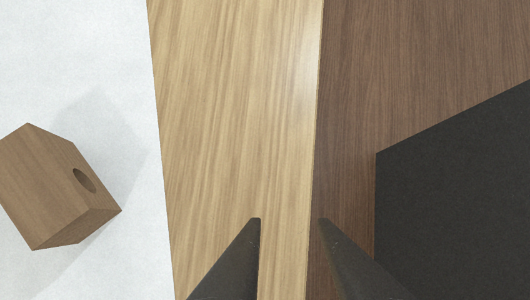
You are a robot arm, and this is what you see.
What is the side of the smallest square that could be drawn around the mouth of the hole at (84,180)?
approx. 21 mm
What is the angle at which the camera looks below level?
approx. 77 deg
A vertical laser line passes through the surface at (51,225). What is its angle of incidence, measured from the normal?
approx. 0 deg
